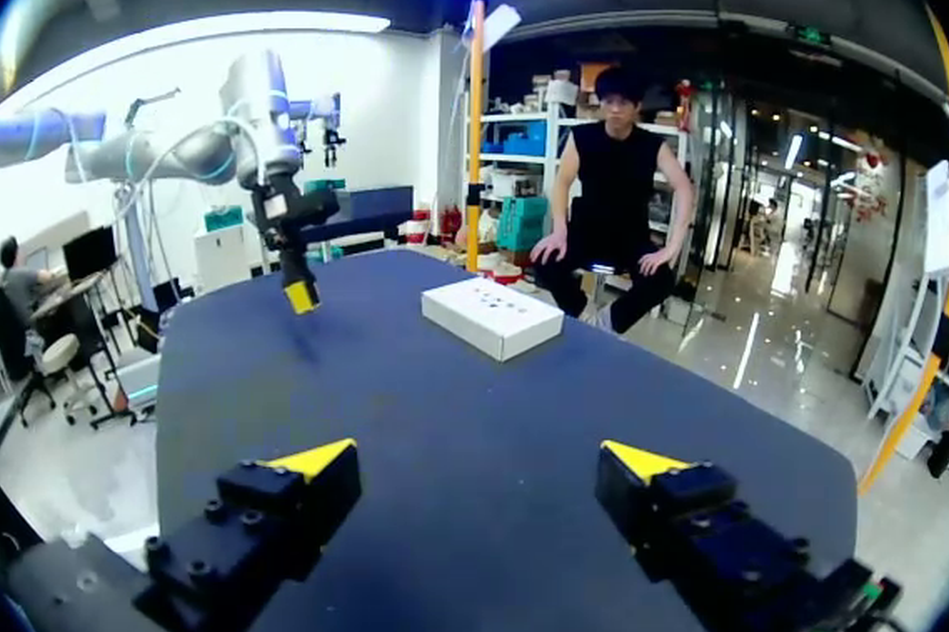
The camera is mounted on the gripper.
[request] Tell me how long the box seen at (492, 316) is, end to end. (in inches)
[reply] 9 in
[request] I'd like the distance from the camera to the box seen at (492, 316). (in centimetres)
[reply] 54 cm
